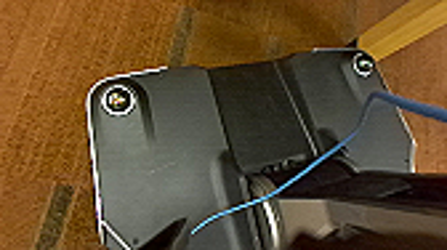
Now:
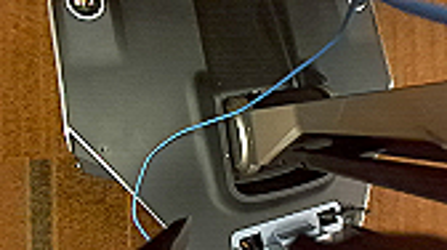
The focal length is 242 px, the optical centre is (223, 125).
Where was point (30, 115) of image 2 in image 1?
[71, 142]
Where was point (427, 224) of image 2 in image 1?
out of view
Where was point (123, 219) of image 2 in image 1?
out of view
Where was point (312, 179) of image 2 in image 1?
out of view
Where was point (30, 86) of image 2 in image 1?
[79, 118]
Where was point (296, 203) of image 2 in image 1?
out of view
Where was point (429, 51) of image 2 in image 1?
out of view
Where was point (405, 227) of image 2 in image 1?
out of view
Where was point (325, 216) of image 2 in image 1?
out of view
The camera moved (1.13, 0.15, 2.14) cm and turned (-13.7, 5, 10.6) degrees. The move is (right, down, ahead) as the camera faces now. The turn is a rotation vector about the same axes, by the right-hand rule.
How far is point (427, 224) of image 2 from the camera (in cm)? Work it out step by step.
Same point in image 1: out of view, so can't triangulate
Depth by eye ≈ 105.2 cm
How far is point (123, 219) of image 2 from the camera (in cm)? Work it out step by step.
Same point in image 1: out of view, so can't triangulate
Depth by eye ≈ 65.2 cm
